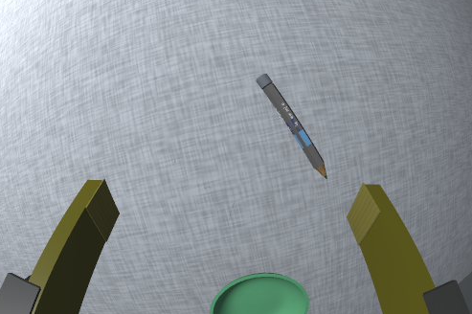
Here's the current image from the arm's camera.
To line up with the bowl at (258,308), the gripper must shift right.
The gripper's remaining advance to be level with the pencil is 9.2 cm.
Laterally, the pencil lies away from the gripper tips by 4.4 cm to the right.
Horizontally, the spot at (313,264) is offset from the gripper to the right.
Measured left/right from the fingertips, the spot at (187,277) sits 4.3 cm to the left.
